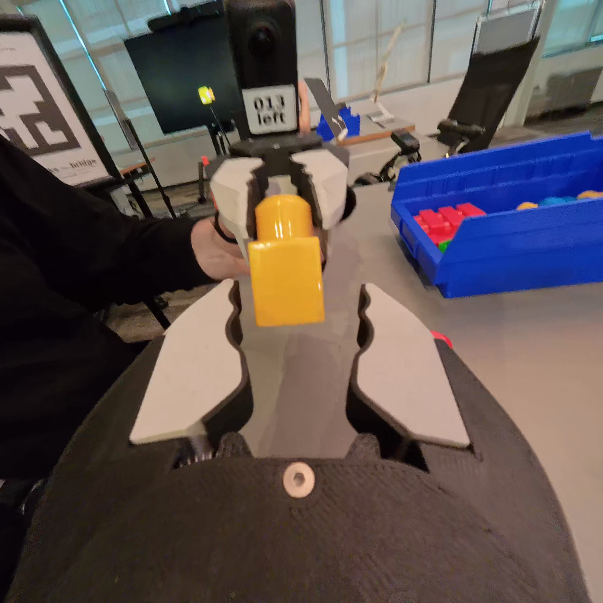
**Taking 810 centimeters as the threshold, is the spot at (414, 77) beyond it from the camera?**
no

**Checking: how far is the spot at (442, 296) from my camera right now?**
30.4 centimeters

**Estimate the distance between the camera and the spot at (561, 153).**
36.6 centimeters

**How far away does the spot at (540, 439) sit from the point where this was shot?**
17.8 centimeters

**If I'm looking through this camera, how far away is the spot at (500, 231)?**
23.2 centimeters

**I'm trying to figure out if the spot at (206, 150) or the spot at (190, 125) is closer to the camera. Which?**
the spot at (190, 125)

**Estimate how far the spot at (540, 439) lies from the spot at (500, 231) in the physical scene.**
16.6 centimeters

